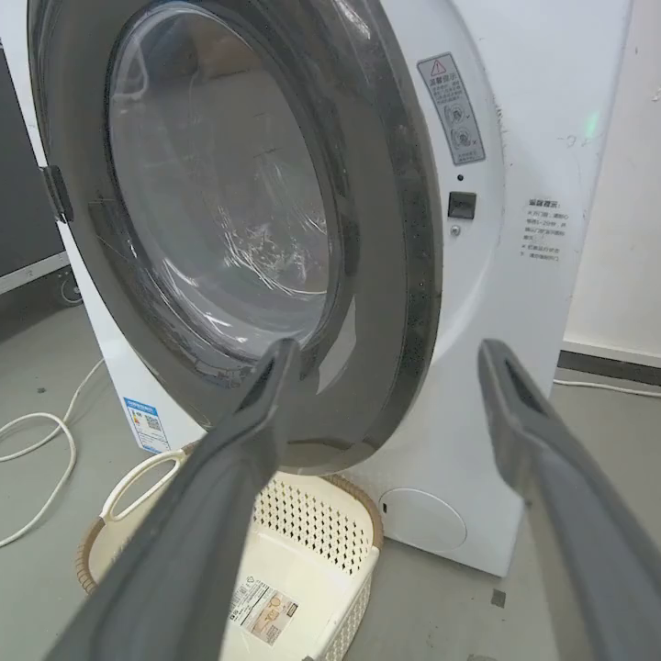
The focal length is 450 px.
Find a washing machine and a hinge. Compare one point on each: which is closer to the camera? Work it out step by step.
Washing machine: at (327, 154), depth ≈ 25.7 cm
Hinge: at (53, 180), depth ≈ 48.0 cm
Compare the depths: 25.7 < 48.0
Closer: washing machine
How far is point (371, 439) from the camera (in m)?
0.320
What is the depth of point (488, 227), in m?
0.373
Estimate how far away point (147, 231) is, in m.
0.512
